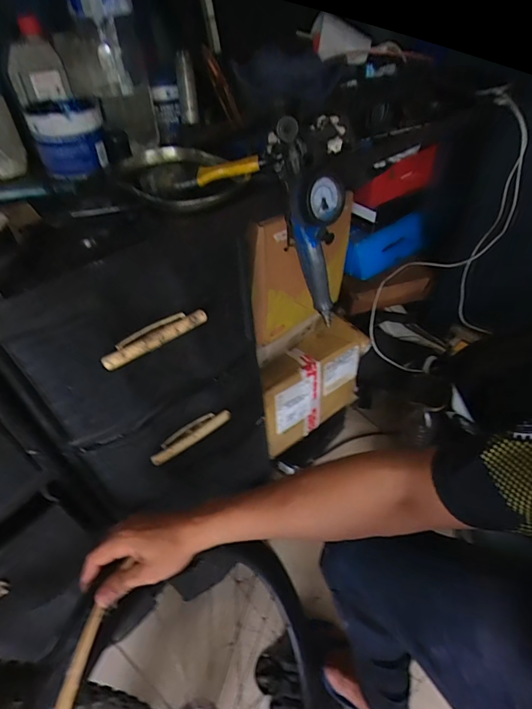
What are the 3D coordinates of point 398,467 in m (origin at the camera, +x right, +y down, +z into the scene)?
(0.127, 0.108, 0.387)

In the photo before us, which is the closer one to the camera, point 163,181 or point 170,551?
point 170,551

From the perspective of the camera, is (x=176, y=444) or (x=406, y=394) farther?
(x=406, y=394)

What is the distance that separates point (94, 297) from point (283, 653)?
2.751 ft

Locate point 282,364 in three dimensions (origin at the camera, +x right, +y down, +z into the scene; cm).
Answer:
(3.5, 2.1, 85.3)

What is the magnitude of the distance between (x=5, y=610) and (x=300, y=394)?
613mm

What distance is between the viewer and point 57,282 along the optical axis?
39.9 cm

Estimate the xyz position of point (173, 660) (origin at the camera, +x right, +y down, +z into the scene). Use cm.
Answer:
(-19.7, 65.1, 86.1)

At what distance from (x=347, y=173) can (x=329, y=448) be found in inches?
30.39

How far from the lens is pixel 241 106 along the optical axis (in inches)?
25.07

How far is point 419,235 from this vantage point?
1.017 meters

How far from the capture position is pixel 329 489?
1.371 feet

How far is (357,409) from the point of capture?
4.304 ft

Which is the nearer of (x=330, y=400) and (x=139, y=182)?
(x=139, y=182)

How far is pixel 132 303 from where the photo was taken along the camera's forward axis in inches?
19.21

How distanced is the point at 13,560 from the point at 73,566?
10.0 centimetres

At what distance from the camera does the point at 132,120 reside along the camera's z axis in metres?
0.691

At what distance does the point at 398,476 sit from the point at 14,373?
0.421 meters

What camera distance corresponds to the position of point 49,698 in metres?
0.389

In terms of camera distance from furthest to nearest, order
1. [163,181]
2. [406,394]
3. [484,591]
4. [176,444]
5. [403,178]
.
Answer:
[406,394] → [403,178] → [176,444] → [163,181] → [484,591]

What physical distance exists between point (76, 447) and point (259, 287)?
37.4cm

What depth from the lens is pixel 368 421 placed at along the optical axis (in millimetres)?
1274

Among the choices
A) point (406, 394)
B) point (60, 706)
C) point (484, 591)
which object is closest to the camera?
point (60, 706)
